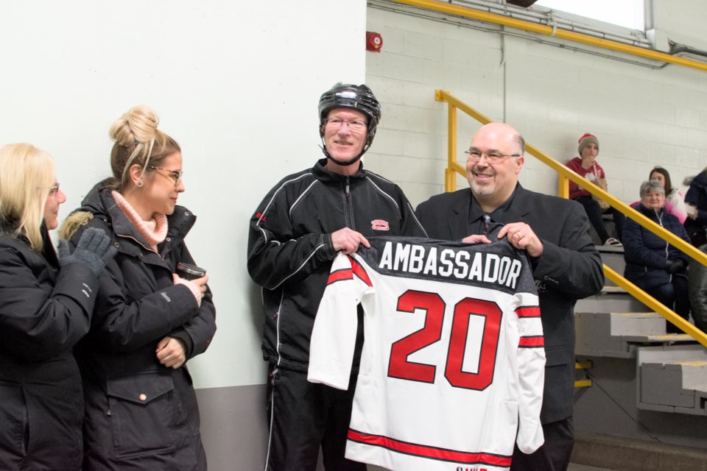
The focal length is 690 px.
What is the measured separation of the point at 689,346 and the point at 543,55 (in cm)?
324

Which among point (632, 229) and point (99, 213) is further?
point (632, 229)

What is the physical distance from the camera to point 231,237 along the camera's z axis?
102 inches

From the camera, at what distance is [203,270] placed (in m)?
2.16

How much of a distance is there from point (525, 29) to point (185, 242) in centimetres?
498

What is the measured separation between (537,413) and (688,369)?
8.33ft

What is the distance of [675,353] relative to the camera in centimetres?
466

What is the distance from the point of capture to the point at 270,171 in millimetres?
2703

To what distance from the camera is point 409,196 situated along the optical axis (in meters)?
5.94

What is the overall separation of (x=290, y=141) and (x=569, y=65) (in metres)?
4.95

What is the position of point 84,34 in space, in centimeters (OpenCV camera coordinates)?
(-90, -67, 231)

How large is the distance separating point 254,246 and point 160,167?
1.60 ft

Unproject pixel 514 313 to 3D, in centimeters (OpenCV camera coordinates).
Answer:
(53, 26, 228)

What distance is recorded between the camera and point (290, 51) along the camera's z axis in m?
2.76

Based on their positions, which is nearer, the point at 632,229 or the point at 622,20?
the point at 632,229

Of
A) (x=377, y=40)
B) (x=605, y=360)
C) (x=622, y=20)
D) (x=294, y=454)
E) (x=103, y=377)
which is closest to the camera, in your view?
(x=103, y=377)

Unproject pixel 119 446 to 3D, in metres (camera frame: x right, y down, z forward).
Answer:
(-0.61, 0.55, 1.80)

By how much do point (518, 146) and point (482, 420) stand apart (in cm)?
94

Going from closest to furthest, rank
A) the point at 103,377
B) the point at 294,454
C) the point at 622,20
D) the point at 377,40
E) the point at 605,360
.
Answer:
1. the point at 103,377
2. the point at 294,454
3. the point at 605,360
4. the point at 377,40
5. the point at 622,20

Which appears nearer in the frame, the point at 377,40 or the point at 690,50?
the point at 377,40

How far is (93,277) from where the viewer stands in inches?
68.6

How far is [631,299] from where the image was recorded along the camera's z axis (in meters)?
5.12

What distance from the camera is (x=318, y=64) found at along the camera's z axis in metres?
2.82
